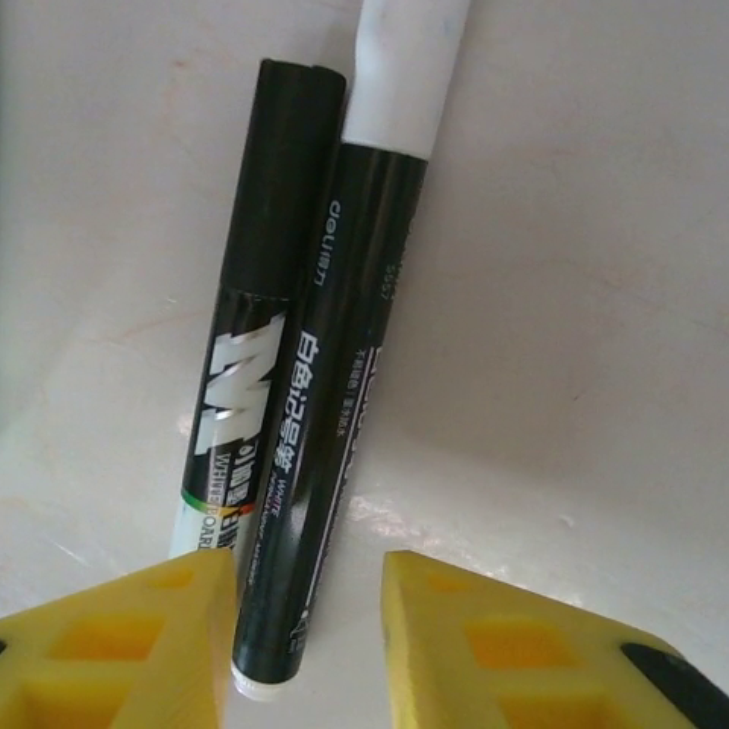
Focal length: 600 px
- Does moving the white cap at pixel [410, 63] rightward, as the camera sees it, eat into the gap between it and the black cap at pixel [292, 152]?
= no
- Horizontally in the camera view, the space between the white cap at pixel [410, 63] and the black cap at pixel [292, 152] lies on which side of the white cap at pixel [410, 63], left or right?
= left
